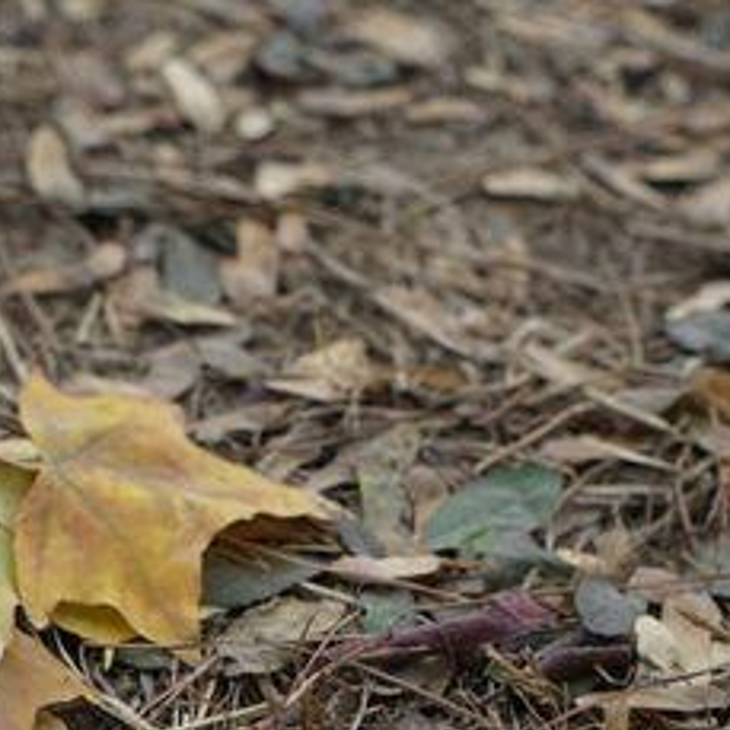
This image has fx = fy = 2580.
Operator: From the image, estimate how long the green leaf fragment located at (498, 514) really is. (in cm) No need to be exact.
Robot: 4 cm.
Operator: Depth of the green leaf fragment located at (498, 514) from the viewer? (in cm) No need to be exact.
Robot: 79 cm.
